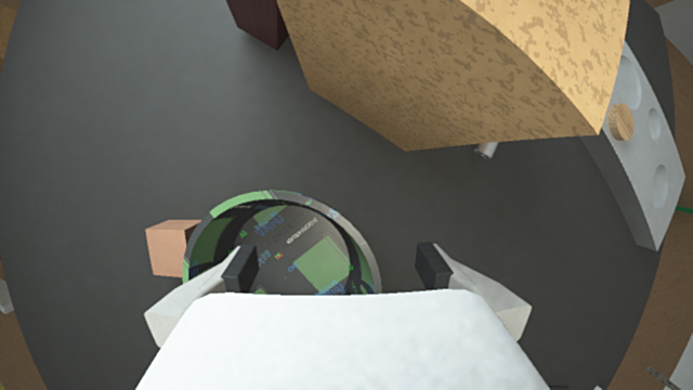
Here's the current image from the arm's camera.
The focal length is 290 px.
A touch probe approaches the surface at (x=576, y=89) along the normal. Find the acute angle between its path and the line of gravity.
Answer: 0 deg
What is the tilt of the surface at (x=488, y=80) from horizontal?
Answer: 90 deg
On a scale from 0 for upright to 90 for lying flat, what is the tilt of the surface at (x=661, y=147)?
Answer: 90 deg
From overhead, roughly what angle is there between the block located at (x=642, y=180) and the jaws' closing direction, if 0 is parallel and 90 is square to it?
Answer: 40 deg
